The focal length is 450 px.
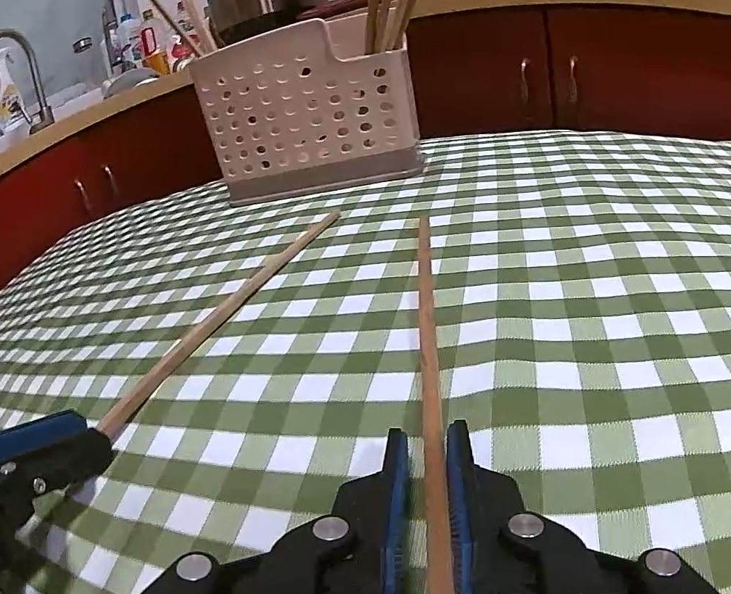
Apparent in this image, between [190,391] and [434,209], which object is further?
[434,209]

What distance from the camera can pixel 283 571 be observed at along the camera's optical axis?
65 millimetres

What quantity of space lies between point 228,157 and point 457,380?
0.33 meters

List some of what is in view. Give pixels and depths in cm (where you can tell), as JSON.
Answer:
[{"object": "perforated beige utensil holder", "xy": [308, 115], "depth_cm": 33.9}, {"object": "tap", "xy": [30, 67]}]

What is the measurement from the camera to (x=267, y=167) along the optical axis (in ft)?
1.24

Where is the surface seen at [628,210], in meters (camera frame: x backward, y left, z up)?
(-0.232, -0.156, 0.055)

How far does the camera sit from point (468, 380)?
14.6cm

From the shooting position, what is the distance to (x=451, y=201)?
28.9cm

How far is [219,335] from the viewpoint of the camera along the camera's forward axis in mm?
213

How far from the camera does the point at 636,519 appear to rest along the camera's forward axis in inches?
3.46

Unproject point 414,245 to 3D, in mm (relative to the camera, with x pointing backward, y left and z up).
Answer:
(-247, -27, 29)

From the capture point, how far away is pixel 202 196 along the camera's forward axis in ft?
1.58

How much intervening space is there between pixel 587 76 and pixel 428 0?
0.27m

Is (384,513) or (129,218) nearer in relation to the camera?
(384,513)

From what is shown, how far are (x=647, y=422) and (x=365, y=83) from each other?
30.5cm

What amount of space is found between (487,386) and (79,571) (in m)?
0.16

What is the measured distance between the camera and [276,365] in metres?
0.18

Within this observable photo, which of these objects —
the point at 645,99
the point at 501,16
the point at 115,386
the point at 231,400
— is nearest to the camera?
the point at 231,400
